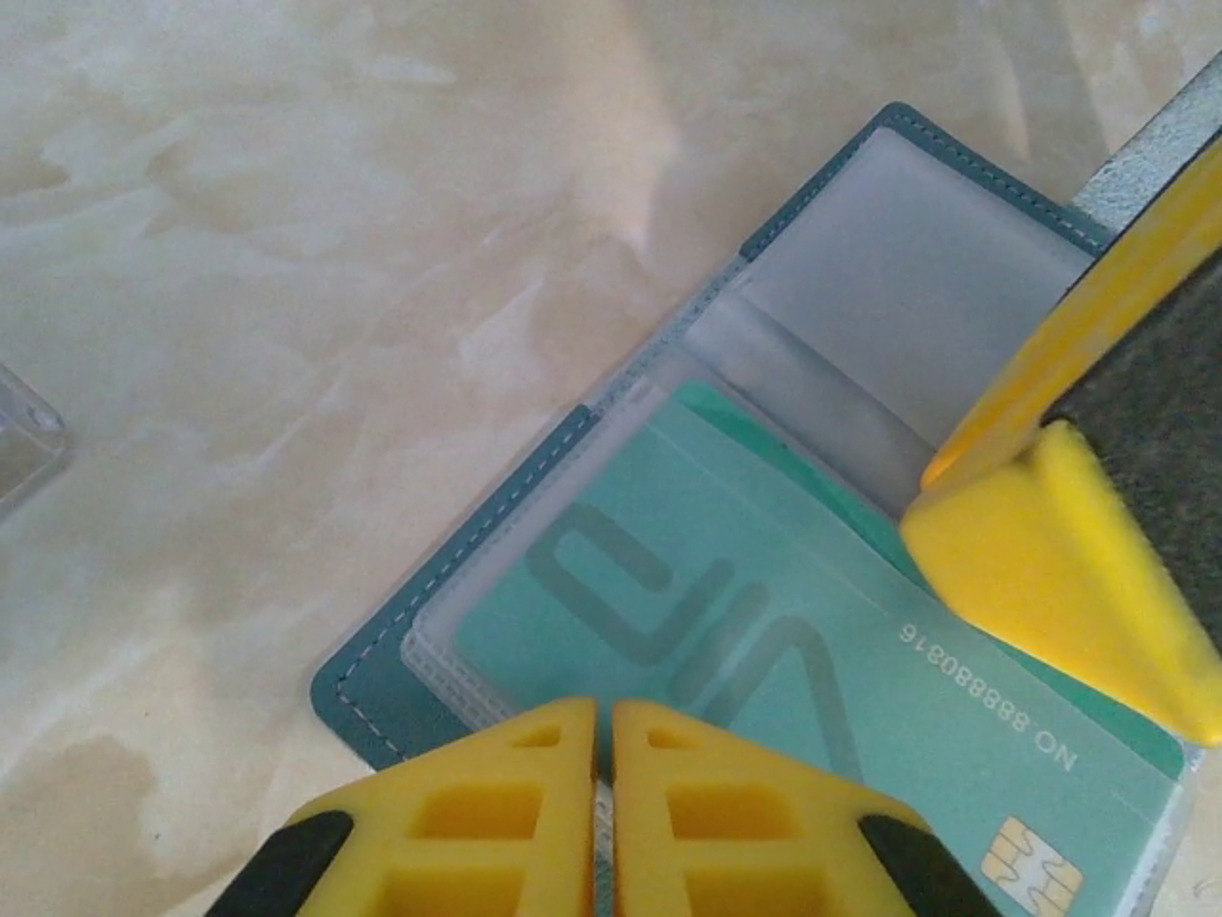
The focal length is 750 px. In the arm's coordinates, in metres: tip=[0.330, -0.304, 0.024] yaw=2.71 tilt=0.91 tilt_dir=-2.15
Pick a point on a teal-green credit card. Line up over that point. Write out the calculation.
Teal-green credit card: pixel (764, 652)
Where the gripper would land: (591, 745)
Offset right in the picture ≈ 0.024 m
Offset up in the picture ≈ 0.012 m
Picture right, in the arm's axes = (cos(yaw), sin(yaw)) = (cos(2.71), sin(2.71)) = (-0.908, 0.418)
Picture up, in the arm's axes = (-sin(yaw), cos(yaw)) = (-0.418, -0.908)
Move = offset right × picture right + offset up × picture up = 0.024 × (-0.908, 0.418) + 0.012 × (-0.418, -0.908) = (-0.027, -0.001) m
Target = tip + move = (0.330, -0.304) + (-0.027, -0.001) = (0.303, -0.305) m
Distance to move = √((-0.027)² + (-0.001)²) = 0.027 m
Lined up before the move (within 0.02 m)? 0.027 ≥ 0.02, so no
